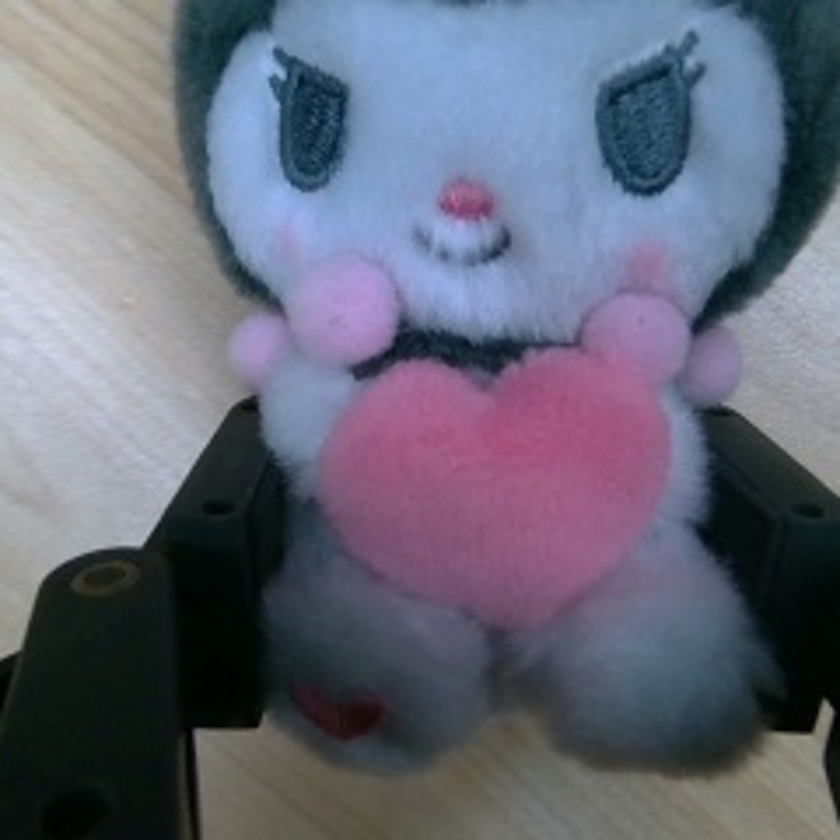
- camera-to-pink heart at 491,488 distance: 59 millimeters
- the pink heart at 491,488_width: 25 millimeters
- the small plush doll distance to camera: 60 millimeters
